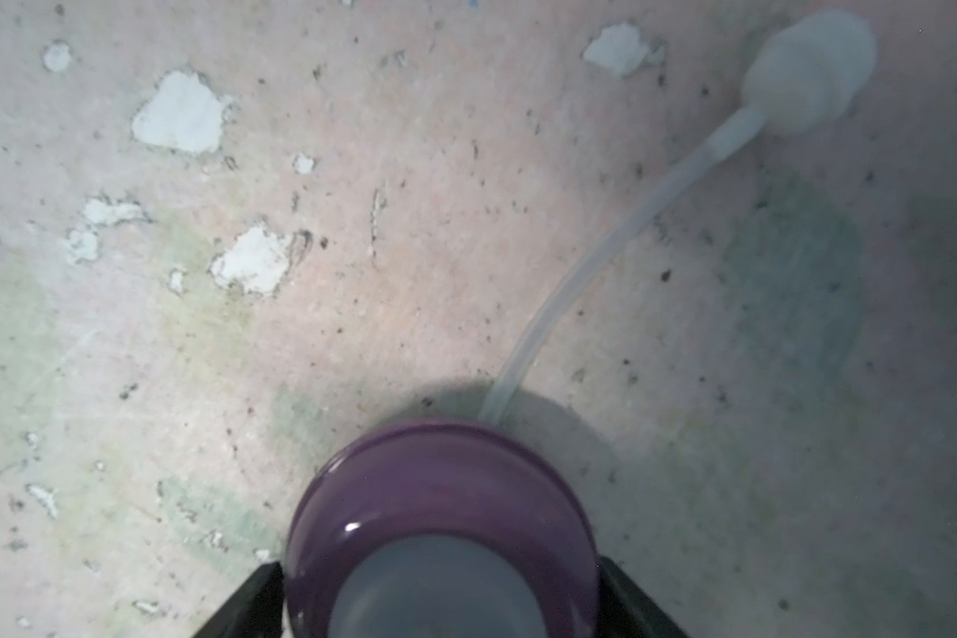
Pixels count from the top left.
(1) What is the remaining forward travel for the fingers to reach the straw near 601,249?
Solution: approx. 2.7 centimeters
(2) How far sideways must you move the gripper to be aligned with the straw near 601,249?
Solution: right 4.0 centimeters
